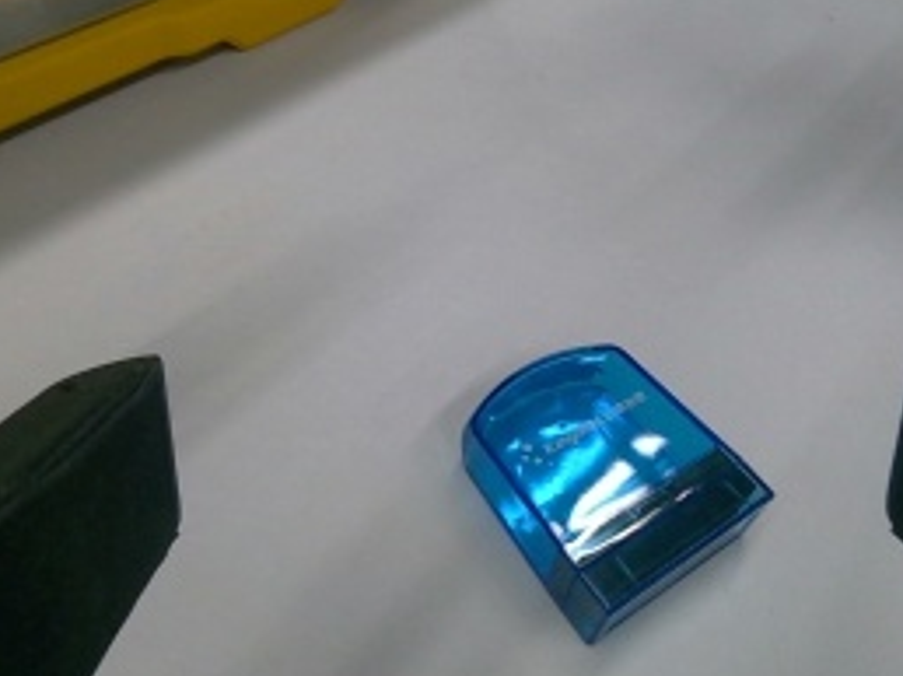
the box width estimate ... 2.0 in
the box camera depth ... 6.6 in
